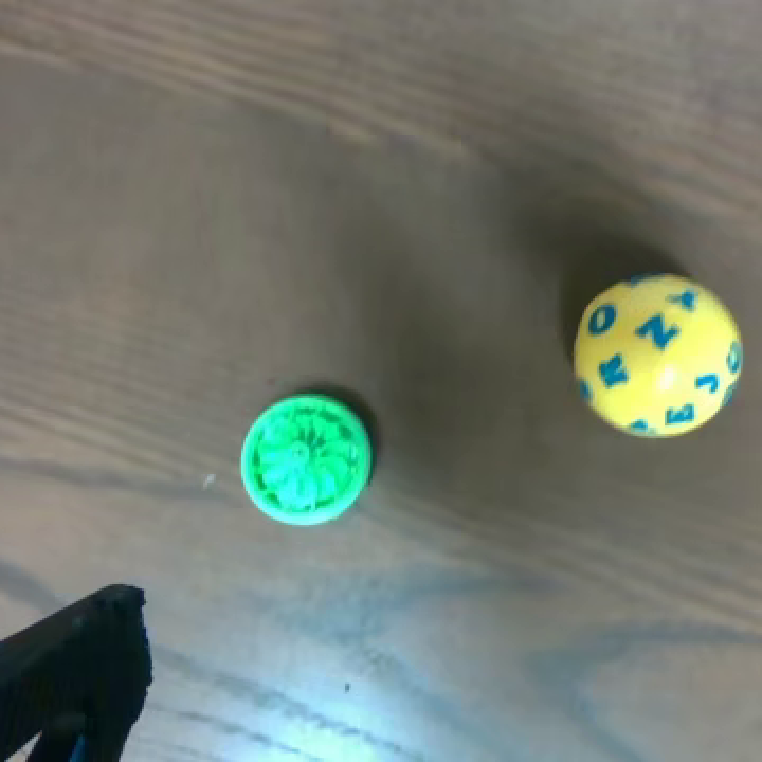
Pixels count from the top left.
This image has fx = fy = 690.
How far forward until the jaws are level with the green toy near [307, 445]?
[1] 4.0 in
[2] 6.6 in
[2]
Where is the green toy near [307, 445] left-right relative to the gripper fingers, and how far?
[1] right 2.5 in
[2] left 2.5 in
[2]
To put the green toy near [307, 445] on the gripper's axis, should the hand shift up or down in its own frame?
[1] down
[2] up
[1]
